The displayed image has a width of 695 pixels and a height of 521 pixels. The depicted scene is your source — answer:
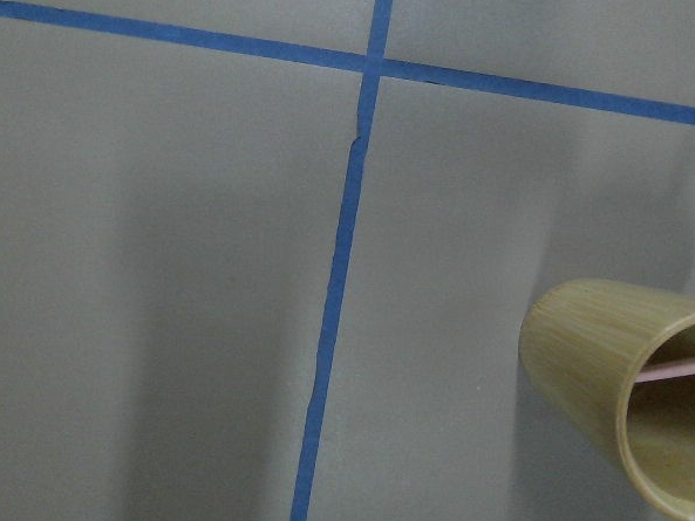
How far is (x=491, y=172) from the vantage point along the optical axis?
12.53 inches

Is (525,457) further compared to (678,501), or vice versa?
(525,457)

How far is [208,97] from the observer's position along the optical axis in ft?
1.054

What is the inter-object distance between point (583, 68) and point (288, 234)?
19.8 centimetres

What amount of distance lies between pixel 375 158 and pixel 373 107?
0.030 meters

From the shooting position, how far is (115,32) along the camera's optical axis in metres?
0.320

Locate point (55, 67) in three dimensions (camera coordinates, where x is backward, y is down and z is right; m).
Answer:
(-0.323, -0.115, -0.174)

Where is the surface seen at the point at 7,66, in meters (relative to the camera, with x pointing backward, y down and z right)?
(-0.324, -0.116, -0.203)

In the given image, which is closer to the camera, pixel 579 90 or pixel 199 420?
pixel 579 90

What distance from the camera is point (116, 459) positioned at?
0.337 metres

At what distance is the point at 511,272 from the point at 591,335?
9.1 cm

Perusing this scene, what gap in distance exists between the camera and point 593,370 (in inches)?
8.70

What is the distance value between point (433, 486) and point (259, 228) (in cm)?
18.9

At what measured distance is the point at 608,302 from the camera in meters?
0.248

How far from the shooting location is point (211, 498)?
0.337 m

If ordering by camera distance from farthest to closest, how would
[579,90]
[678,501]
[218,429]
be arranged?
[218,429] > [579,90] > [678,501]

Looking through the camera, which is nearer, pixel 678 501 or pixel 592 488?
pixel 678 501

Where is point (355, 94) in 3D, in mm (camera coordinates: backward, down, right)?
(-318, -98, 5)

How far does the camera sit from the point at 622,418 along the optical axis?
19.7cm

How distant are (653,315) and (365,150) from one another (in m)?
0.178

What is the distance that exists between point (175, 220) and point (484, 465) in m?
0.238

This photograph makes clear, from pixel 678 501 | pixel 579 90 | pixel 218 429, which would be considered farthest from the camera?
pixel 218 429

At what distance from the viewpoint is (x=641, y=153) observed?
31.4cm
